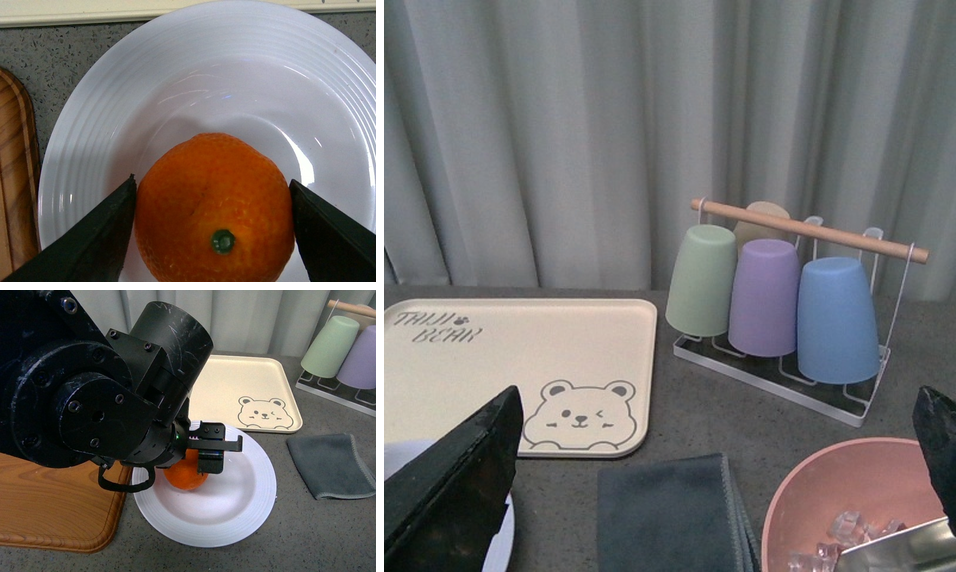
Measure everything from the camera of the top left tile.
> how about the plate near (234, 88), is it farther than 2.4in from the camera
A. Yes B. No
A.
> what is distance of the orange near (215, 209) to the camera
A. 6.6in B. 3.1in C. 14.1in
B.
> Determine whether the point at (38, 43) is positioned at a distance of less than 7in from the camera.
A. No B. Yes
B.
> Which of the two, the point at (52, 168) or the point at (232, 270), is further from the camera?
A. the point at (52, 168) B. the point at (232, 270)
A.
> In this photo, does the point at (38, 234) lie less than 7.2in from the point the shot was taken from?
A. Yes B. No
A.
> The point at (298, 213) — depth?
A. 6.9in B. 1.8in C. 13.4in D. 3.6in
D.
> So how far away from us is the point at (248, 70) in this picture?
A. 3.0in B. 9.9in C. 5.4in
C.
> How far from the point at (52, 168) is the plate near (234, 88)?
A. 2.6in B. 4.2in
B.
